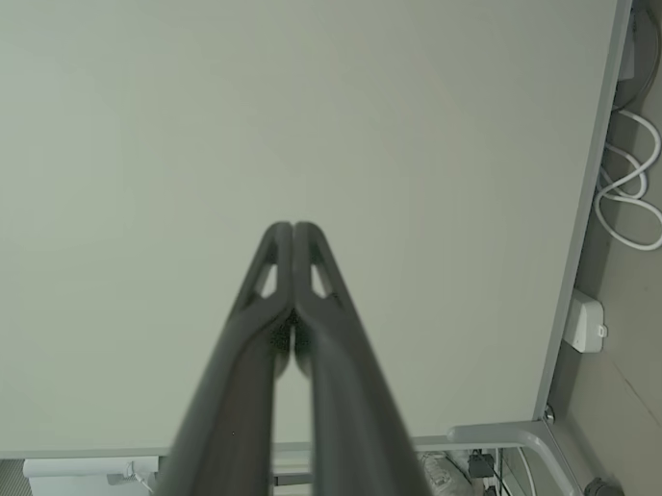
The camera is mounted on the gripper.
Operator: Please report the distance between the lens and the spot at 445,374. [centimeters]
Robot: 89.0
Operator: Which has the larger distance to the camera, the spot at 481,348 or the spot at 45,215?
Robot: spot at 481,348
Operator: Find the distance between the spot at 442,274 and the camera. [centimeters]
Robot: 77.8
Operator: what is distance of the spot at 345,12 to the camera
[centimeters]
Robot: 56.8
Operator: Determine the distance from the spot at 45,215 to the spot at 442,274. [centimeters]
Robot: 61.9
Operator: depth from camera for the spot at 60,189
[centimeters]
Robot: 65.1
